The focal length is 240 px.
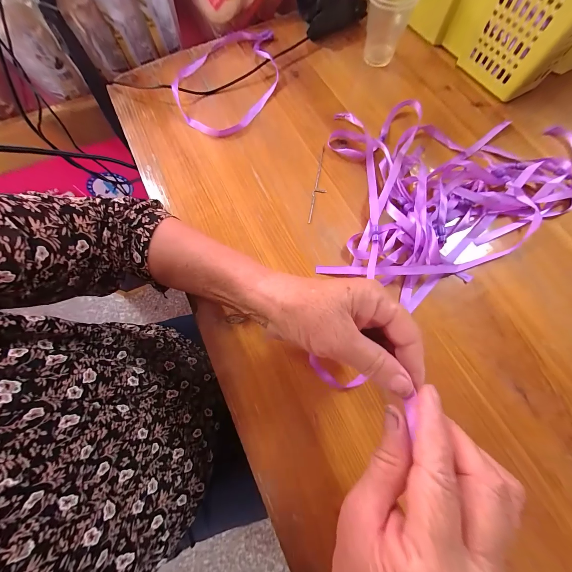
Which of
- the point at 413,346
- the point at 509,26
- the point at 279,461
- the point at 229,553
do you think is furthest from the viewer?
the point at 229,553

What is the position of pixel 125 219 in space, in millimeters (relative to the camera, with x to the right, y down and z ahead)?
(-148, -62, 225)

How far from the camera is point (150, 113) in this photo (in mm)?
370

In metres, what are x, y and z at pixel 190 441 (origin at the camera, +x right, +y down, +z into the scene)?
(-0.122, 0.199, 0.310)

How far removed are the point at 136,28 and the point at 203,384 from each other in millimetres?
590

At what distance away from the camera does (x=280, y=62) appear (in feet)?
1.272

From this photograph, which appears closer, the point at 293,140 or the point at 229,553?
the point at 293,140

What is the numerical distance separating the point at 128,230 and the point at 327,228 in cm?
21.0

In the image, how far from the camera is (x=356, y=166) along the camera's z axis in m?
0.325

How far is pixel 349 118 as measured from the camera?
13.26 inches

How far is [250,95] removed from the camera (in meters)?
0.395

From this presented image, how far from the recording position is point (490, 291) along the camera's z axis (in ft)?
0.881

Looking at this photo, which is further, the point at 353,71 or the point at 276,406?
the point at 353,71

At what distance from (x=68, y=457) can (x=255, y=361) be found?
163 millimetres

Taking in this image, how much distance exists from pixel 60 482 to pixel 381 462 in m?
0.227

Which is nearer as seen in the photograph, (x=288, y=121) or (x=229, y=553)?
(x=288, y=121)

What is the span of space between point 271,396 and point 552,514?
0.859 feet

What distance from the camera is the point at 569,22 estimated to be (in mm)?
265

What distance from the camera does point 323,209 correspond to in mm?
306

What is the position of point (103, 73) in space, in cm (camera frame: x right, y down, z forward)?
(-32.1, -37.3, 42.8)

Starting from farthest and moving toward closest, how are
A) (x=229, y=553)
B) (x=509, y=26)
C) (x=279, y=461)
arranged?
1. (x=229, y=553)
2. (x=509, y=26)
3. (x=279, y=461)

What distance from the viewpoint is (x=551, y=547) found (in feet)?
0.675

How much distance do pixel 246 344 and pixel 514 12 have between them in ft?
1.688
